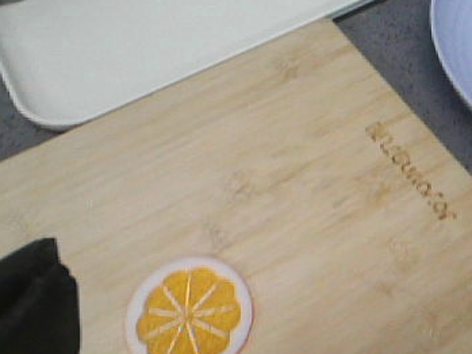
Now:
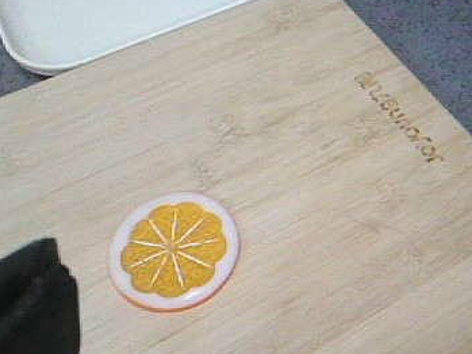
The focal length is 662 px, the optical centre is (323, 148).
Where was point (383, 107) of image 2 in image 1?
[394, 160]
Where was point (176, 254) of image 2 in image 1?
[190, 323]
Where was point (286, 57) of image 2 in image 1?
[294, 107]
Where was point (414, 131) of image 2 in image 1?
[426, 186]
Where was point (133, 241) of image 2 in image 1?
[147, 309]
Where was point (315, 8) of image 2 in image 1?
[324, 53]
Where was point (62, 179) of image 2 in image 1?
[76, 243]
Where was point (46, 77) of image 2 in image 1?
[56, 133]
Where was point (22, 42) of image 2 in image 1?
[30, 95]
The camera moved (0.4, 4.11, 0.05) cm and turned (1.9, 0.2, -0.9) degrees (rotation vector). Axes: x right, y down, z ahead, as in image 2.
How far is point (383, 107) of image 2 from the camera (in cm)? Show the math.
Match in image 1: (394, 160)
Lens distortion: small
With the camera's turn undone = (394, 160) rotated by (-1.9, -0.2, 0.9) degrees = (391, 183)
Parallax in y = 183 - 107 = 76 px
Pixels from centre = 183 - 148 = 35 px
Depth = (focal length × move down - pixels from centre × move ahead) / parallax = (662 × 4.11 - 35 × 0.05) / 76 = (2720.82 - 1.75) / 76 = 2719.07 / 76 = 35.8 cm
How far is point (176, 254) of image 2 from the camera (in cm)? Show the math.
Match in image 1: (190, 323)
Lens distortion: small
With the camera's turn undone = (190, 323) rotated by (-1.9, -0.2, 0.9) degrees = (183, 345)
Parallax in y = 345 - 254 = 91 px
Pixels from centre = 345 - 148 = 197 px
Depth = (focal length × move down - pixels from centre × move ahead) / parallax = (662 × 4.11 - 197 × 0.05) / 91 = (2720.82 - 9.85) / 91 = 2710.97 / 91 = 29.8 cm
